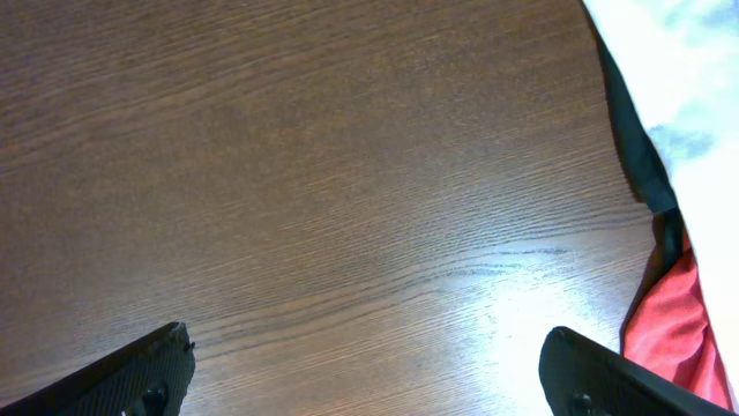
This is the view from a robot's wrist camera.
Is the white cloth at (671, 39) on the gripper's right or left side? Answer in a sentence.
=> The lateral correction needed for the white cloth at (671, 39) is to the right.
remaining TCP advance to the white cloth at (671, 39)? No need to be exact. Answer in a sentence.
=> The fingertips would come level with the white cloth at (671, 39) after a forward move of 0.17 metres.
